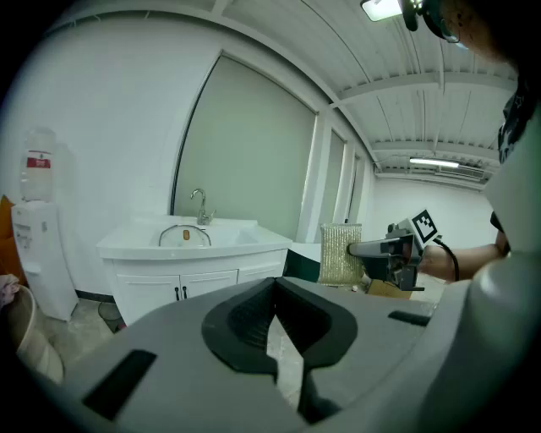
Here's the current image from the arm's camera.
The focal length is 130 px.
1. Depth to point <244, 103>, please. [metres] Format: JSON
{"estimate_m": 1.079}
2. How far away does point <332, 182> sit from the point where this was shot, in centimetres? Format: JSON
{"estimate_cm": 199.1}
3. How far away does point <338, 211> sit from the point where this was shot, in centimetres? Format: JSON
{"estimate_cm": 218.8}
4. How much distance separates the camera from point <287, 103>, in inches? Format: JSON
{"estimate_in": 54.0}
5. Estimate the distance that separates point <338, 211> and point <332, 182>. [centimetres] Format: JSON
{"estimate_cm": 56.8}
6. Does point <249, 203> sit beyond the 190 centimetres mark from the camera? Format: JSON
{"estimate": false}
